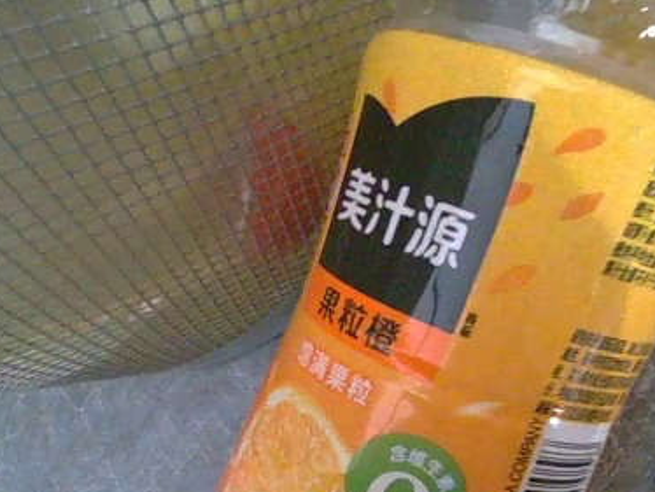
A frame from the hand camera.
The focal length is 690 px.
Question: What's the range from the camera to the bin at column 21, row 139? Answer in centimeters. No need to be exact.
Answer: The depth is 9 cm.

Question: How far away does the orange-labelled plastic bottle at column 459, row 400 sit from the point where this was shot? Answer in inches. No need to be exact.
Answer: About 4 in from the camera.

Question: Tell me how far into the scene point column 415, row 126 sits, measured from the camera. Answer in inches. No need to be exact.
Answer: The depth is 4 in.

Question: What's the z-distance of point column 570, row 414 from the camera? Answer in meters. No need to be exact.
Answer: Its depth is about 0.09 m.

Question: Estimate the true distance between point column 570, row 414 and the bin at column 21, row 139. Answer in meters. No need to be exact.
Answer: About 0.08 m, straight-line.

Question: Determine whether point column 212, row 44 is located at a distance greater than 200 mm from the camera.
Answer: no

